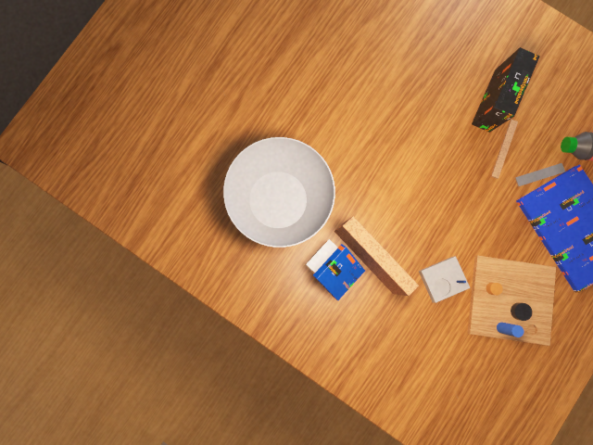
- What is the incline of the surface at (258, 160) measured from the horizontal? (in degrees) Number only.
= 62
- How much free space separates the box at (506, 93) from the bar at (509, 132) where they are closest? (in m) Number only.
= 0.028
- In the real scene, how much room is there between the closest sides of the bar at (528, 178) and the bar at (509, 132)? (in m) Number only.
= 0.031
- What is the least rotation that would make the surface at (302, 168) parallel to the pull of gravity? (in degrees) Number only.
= 31
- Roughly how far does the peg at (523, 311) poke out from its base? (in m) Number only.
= 0.015
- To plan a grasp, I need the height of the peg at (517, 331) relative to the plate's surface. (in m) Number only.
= 0.056
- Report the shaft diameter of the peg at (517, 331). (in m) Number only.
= 0.021
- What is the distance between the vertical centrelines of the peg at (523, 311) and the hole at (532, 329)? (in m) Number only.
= 0.040
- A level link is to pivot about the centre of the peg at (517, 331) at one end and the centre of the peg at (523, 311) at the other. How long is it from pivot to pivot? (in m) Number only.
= 0.045
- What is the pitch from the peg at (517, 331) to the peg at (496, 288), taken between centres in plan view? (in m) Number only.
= 0.073
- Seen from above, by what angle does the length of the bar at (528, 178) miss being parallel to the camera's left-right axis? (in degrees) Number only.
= 18
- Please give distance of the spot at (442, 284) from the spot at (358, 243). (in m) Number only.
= 0.203
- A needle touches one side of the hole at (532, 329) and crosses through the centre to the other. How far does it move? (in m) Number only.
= 0.019
